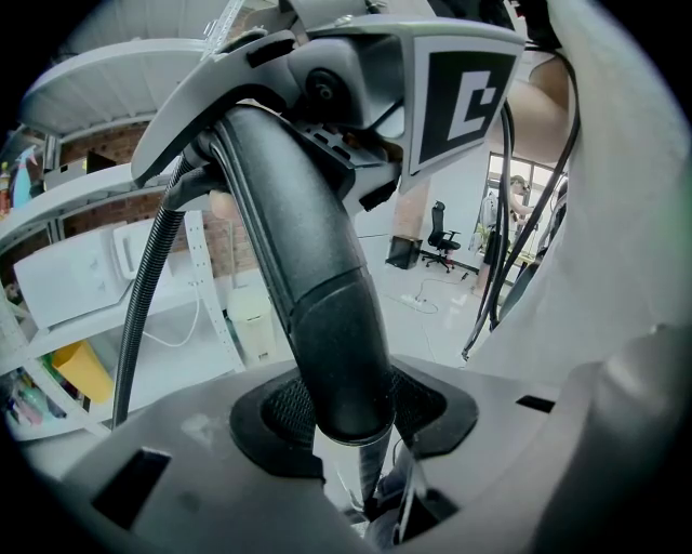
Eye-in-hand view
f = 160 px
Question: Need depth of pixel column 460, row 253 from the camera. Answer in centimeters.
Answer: Close to 303.1 cm.

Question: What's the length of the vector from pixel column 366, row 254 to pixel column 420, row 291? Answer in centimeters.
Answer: I'd say 104.9 cm.

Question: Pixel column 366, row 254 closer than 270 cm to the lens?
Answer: Yes

